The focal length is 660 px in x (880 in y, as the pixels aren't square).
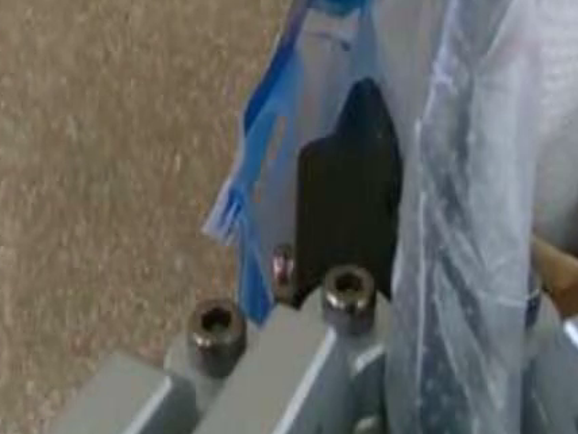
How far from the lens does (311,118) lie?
0.534ft

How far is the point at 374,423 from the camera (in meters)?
0.10

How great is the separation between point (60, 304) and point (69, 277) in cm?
1.2

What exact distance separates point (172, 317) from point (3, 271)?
9.1 cm

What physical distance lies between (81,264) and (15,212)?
4.3 cm

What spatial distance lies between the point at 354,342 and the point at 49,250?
0.30m

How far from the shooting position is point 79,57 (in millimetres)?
398

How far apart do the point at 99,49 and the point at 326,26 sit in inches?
10.64

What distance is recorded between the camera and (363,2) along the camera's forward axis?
0.15 m

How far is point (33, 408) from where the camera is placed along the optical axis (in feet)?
1.15

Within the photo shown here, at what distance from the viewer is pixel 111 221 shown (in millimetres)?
378

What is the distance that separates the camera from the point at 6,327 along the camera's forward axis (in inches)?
14.11

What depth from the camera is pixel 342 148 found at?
0.429ft

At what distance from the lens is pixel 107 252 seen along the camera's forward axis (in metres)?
0.37

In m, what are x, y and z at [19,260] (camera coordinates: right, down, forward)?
(-0.144, 0.017, 0.367)

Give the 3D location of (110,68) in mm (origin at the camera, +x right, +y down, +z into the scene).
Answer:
(-107, -67, 399)

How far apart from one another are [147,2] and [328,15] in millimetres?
276

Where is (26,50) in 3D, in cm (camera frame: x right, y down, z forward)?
(-15.5, -7.4, 39.4)
